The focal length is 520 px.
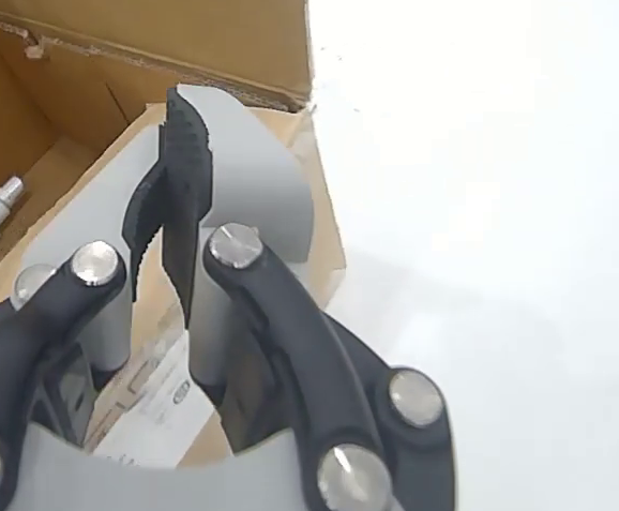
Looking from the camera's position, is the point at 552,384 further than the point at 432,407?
Yes

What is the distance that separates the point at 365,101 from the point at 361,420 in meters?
0.383

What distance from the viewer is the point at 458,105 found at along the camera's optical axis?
0.409 meters

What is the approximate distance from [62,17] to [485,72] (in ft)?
1.056

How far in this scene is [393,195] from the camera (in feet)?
1.257

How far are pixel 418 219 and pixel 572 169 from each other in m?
0.103

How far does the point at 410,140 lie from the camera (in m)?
0.402

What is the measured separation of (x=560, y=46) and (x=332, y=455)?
17.17 inches

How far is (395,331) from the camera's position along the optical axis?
13.46 inches

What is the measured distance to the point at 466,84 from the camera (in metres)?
0.416

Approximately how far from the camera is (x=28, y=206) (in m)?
0.380

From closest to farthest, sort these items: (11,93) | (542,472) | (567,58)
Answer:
(542,472)
(11,93)
(567,58)

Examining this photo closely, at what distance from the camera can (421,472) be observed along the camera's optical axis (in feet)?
0.250

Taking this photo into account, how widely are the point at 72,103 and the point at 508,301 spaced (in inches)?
12.22

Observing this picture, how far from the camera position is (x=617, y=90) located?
0.392 metres

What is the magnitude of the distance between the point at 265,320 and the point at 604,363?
11.38 inches

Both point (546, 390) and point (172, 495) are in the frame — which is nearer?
point (172, 495)

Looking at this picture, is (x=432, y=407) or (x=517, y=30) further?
(x=517, y=30)

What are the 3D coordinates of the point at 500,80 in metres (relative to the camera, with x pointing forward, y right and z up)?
(0.413, 0.145, 0.131)

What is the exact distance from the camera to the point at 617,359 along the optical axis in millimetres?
320

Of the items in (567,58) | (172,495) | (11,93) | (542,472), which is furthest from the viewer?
(567,58)

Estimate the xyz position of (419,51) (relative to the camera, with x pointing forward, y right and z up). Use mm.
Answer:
(440, 93, 169)

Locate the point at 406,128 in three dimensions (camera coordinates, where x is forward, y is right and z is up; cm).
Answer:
(40.7, 7.2, 9.6)
